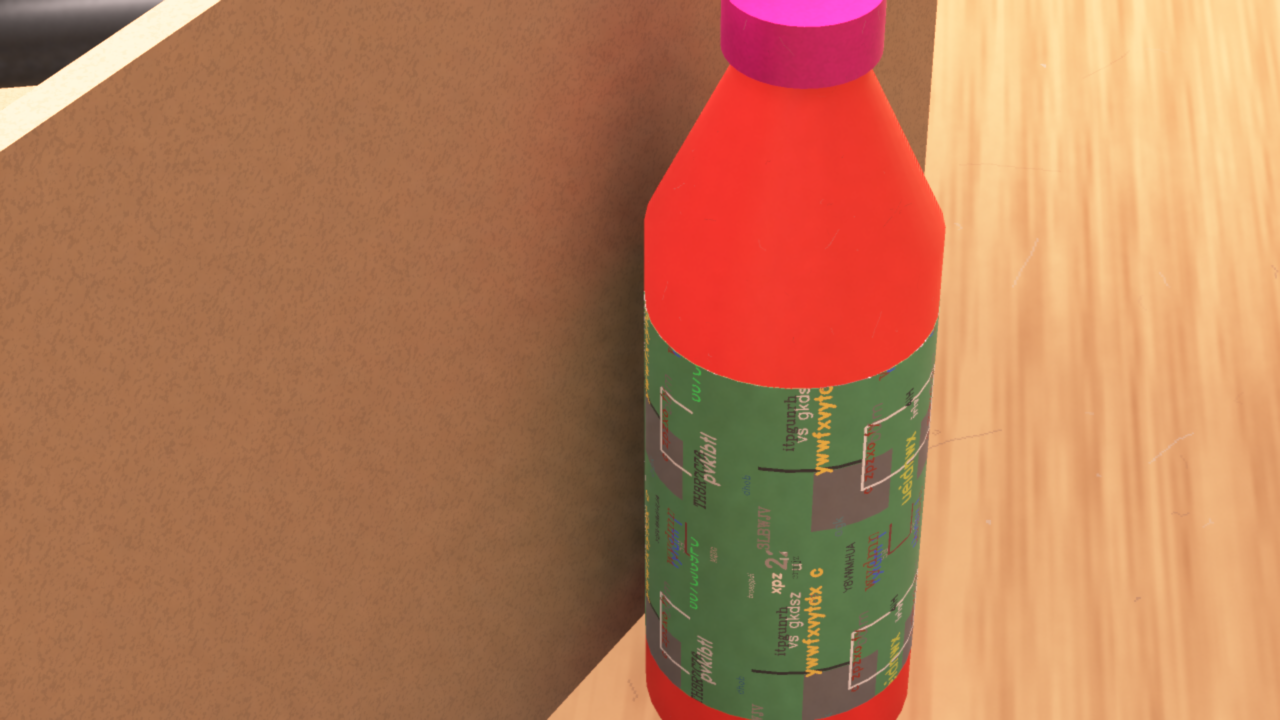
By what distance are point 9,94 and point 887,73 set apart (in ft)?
0.920

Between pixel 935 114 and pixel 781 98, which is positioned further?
pixel 935 114

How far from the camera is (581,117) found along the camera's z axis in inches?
20.27

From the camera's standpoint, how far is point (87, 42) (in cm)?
57.2

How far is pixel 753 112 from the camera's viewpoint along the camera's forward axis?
0.500 metres

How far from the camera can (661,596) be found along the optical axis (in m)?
0.572

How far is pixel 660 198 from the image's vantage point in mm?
524

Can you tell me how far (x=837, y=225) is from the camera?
1.650 ft

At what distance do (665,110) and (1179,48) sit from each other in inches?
12.08

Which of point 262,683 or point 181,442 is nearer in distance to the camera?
point 181,442

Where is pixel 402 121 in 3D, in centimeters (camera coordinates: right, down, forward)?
(-4.0, -4.0, 46.2)

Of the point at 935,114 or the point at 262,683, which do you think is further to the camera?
the point at 935,114

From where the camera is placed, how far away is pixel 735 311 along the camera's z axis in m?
0.509

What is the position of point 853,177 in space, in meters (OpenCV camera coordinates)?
(0.039, -0.033, 0.502)

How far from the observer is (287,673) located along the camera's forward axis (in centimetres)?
49.2

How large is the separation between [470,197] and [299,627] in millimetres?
83

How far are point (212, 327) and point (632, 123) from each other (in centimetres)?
12.6
